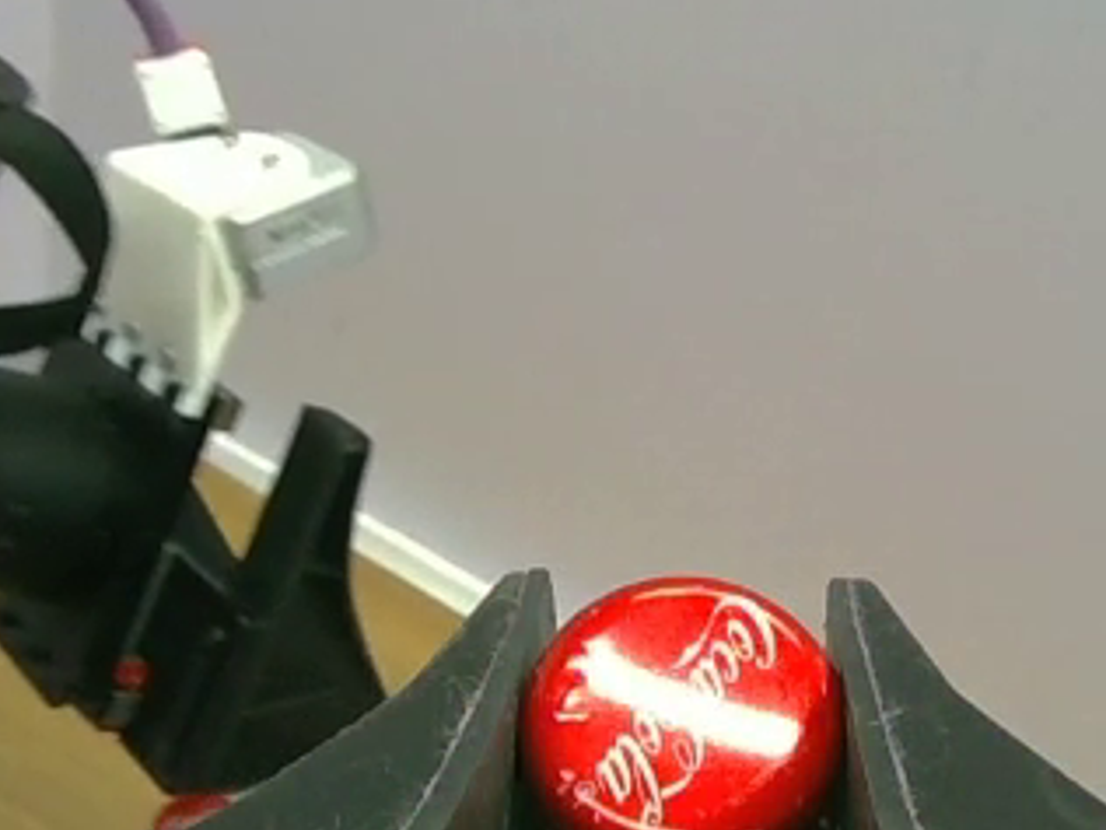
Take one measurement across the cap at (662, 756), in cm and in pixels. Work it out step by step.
Real size ≈ 2.2 cm
Endpoints: (523, 756), (841, 756)
Size in pixels = 841 - 523 = 318 px
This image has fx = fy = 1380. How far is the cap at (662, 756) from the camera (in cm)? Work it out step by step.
Depth = focal length * real size / size in pixels = 1380 * 2.2 / 318 = 9.5 cm
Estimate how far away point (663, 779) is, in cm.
9.3
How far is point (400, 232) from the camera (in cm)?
78.0
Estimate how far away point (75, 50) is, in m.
0.795
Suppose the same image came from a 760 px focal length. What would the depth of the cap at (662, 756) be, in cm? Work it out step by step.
Depth = focal length * real size / size in pixels = 760 * 2.2 / 318 = 5.3 cm
